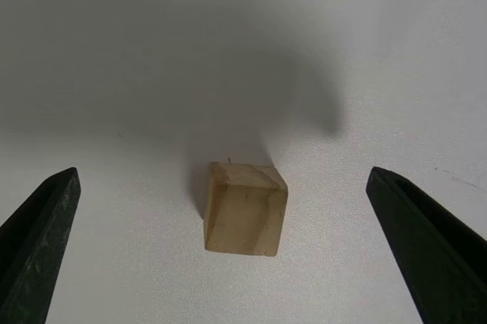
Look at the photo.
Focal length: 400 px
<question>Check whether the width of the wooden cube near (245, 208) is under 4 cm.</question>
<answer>yes</answer>
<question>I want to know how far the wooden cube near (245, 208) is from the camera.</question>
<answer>13.0 cm</answer>
